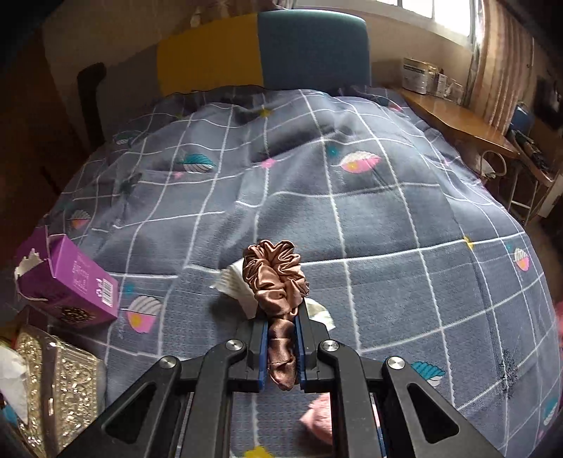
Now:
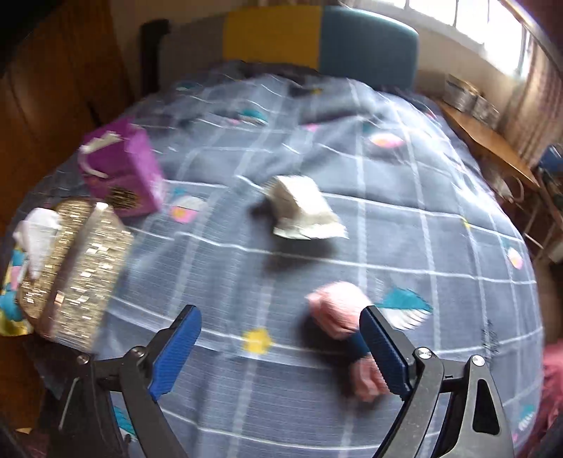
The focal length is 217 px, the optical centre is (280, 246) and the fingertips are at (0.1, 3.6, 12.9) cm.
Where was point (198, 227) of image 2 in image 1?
[160, 338]
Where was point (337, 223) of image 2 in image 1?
[319, 305]
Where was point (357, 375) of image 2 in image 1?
out of view
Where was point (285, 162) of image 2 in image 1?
[242, 227]
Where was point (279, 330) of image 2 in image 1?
[279, 445]
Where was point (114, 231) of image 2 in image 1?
[75, 367]
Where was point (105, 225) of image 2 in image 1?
[64, 365]
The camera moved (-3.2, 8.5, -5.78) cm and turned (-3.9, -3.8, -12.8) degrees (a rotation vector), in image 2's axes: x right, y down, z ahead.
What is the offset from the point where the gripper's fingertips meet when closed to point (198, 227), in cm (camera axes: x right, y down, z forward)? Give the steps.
Match in image 1: (160, 338)
Lens distortion: too large to triangulate
Depth ~ 25.7 cm
Right of the camera ~ -10.2 cm
Down from the camera ~ -2.4 cm
Offset = (right, down, depth) - fingertips = (-10.2, -2.4, 25.7) - (0.1, 3.6, 12.9) = (-10.3, -6.0, 12.8) cm
Is that point where the fingertips would close? no
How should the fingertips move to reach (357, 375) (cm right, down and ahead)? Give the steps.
Match in image 1: out of view, so can't triangulate
Depth ~ 15.6 cm
Right of the camera ~ 6.8 cm
Down from the camera ~ 11.2 cm
Offset = (right, down, depth) - fingertips = (6.8, 11.2, 15.6) - (0.1, 3.6, 12.9) = (6.7, 7.6, 2.7) cm
Is that point where the fingertips would close? no
